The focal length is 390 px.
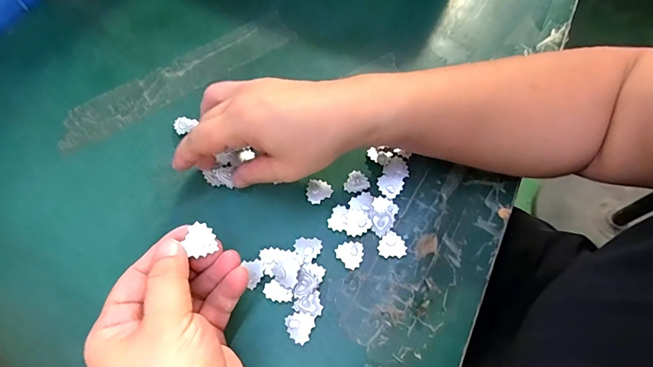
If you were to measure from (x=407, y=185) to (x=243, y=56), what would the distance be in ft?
0.649

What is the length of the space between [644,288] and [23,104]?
465 mm

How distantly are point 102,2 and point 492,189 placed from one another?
0.424 m

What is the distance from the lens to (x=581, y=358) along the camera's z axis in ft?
0.586

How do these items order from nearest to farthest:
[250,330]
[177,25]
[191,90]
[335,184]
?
[250,330]
[335,184]
[191,90]
[177,25]

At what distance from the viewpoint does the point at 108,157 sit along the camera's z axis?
1.078 feet

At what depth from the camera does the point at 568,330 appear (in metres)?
0.194

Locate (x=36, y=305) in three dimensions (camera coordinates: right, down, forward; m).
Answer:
(-0.200, 0.085, 0.270)

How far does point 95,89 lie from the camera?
35.8 cm

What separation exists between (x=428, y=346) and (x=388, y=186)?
11.7cm

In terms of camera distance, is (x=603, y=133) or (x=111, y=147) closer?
(x=603, y=133)

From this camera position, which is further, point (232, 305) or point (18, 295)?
point (18, 295)

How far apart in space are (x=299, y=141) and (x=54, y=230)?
0.209 metres

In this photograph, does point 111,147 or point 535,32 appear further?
point 535,32

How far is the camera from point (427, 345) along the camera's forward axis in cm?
26.0

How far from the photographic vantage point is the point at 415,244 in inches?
11.38

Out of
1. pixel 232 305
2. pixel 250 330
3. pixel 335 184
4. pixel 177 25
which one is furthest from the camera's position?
pixel 177 25

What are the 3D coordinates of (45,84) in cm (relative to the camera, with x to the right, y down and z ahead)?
(-25.7, -9.1, 35.8)

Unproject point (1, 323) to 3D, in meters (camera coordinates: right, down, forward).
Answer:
(-0.218, 0.094, 0.262)

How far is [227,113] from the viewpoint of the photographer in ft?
0.798

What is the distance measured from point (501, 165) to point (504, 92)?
0.056m

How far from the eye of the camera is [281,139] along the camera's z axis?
0.244m

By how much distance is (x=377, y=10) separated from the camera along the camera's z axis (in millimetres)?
398
